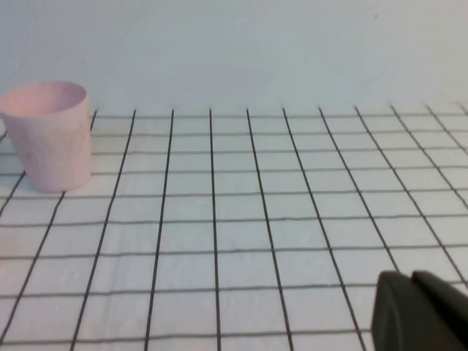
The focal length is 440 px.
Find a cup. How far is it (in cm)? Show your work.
Location: (48, 134)
Endpoints: (41, 82), (52, 191)
Apparent span = sqrt((52 - 41)^2 + (191 - 82)^2) = 110 px
Physical span ≈ 11.1 cm
Distance from the camera = focal length * physical span / apparent span = 440 * 11.1 / 110 = 44.4 cm
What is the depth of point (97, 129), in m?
0.55
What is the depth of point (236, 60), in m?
0.56
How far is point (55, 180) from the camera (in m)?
0.44
